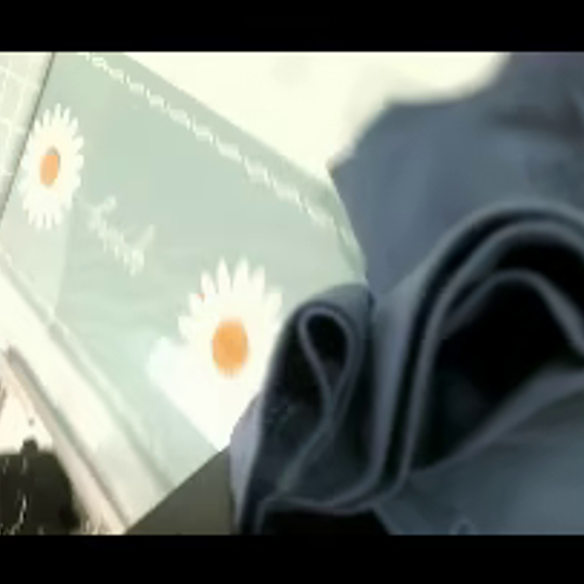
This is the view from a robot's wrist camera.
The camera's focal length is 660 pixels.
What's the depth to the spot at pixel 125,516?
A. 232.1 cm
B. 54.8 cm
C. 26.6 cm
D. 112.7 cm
B
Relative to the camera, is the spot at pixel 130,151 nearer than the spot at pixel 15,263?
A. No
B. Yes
B
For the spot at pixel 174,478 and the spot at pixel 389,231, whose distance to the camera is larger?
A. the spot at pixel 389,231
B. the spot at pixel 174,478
B
